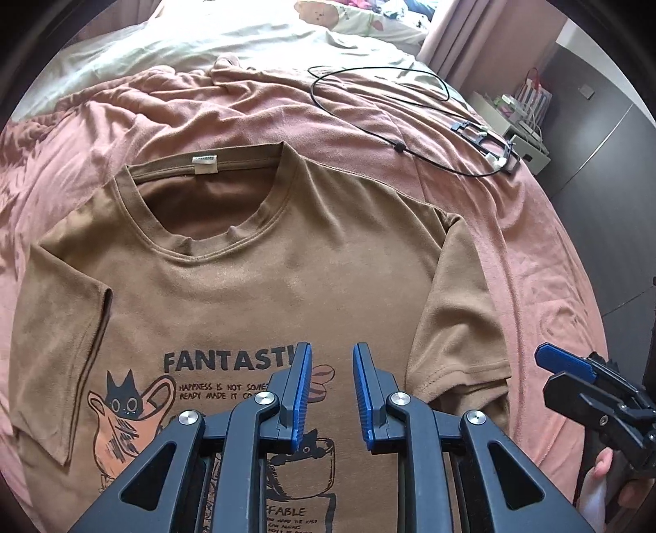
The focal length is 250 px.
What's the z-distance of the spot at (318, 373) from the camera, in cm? 17.3cm
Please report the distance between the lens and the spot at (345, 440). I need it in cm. 15.4cm
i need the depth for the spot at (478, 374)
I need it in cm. 17.7cm
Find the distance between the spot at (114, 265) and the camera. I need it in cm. 16.4cm
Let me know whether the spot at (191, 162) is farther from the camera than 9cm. yes
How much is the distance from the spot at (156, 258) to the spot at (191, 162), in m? 0.100m
